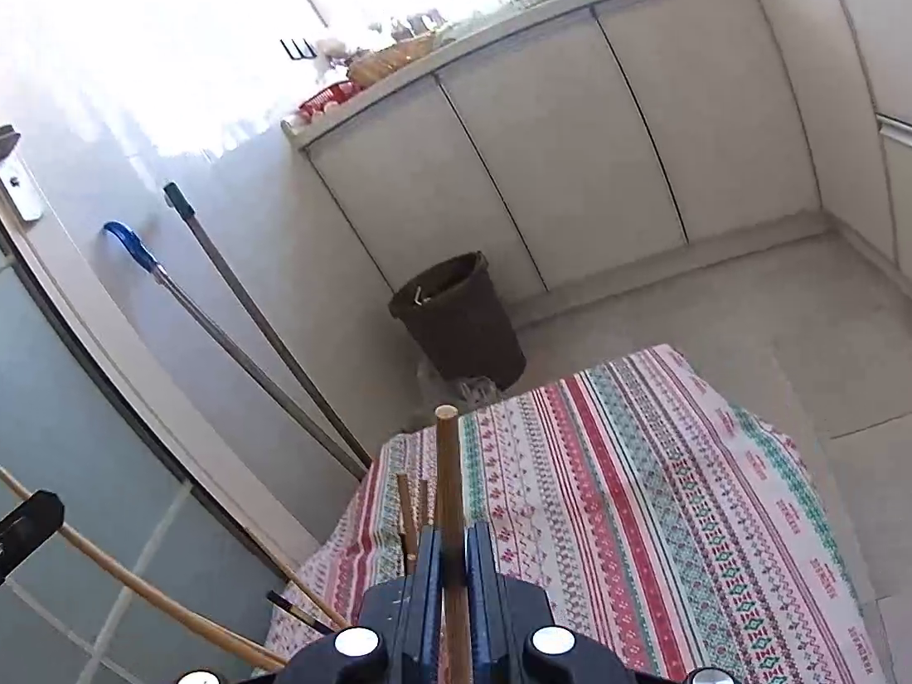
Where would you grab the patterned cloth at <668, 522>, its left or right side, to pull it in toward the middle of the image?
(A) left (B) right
(A)
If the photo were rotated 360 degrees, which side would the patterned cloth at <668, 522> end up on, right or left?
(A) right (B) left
(A)
